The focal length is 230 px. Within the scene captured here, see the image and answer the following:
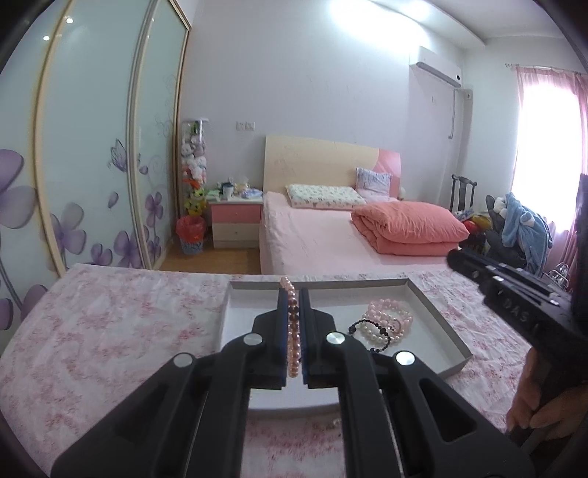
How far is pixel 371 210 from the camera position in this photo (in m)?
1.37

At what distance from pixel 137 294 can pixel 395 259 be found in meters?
1.23

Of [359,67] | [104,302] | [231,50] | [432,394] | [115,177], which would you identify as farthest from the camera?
[359,67]

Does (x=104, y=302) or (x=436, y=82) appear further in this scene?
(x=436, y=82)

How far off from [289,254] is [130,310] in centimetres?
90.3

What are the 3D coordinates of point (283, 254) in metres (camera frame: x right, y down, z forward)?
(-0.050, 0.073, 1.156)

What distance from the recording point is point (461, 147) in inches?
91.26

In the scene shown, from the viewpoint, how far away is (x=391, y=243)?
1.19m

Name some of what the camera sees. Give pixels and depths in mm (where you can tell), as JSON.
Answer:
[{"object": "tray", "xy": [434, 313], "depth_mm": 306}, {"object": "pink bead bracelet", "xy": [293, 331]}]

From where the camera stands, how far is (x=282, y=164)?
6.799ft

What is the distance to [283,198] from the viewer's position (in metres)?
2.00

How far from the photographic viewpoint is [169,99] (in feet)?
4.86

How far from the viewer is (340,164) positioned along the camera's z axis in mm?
2159

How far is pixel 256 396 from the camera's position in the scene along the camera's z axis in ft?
0.66

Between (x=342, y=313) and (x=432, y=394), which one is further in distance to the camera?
(x=342, y=313)

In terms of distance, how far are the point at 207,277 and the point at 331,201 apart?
1.55 meters

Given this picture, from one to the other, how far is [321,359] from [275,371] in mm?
17

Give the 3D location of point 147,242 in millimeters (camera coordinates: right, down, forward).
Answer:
(-1076, 21, 1420)
